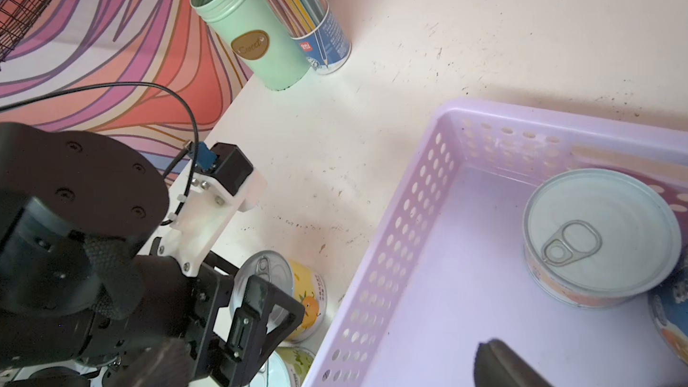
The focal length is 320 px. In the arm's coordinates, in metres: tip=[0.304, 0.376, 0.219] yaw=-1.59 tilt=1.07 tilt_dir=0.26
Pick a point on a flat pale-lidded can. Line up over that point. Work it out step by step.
Flat pale-lidded can: pixel (600, 239)
Spot straight below the gripper: (454, 375)
Error right in the image: about 0.108 m
Error up in the image: about 0.066 m
Image right, in the arm's axes = (cos(yaw), sin(yaw)) = (cos(-1.59), sin(-1.59)) = (-0.019, -1.000)
Image up, in the arm's axes = (-sin(yaw), cos(yaw)) = (1.000, -0.019)
Move = error right * image right + error up * image up = 0.108 * (-0.019, -1.000) + 0.066 * (1.000, -0.019) = (0.064, -0.109) m
Goal = tip + move = (0.304, 0.376) + (0.064, -0.109) = (0.368, 0.267) m
Length of the move = sqrt(0.064^2 + (-0.109)^2) = 0.126 m
Lined up before moving (within 0.02 m)? 0.126 >= 0.02, so no
